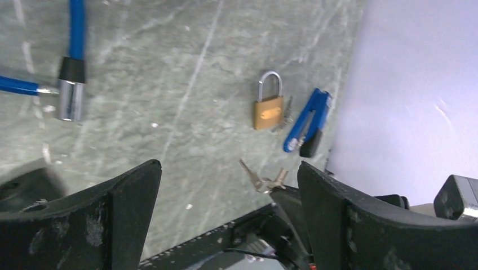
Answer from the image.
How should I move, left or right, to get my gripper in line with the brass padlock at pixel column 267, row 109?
It's right for the brass padlock at pixel column 267, row 109.

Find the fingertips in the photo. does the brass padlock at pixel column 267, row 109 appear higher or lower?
In the photo, the brass padlock at pixel column 267, row 109 appears higher than the fingertips.

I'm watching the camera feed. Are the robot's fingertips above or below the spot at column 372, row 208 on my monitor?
In the photo, the robot's fingertips are above the spot at column 372, row 208.

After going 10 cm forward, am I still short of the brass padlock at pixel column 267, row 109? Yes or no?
Yes.

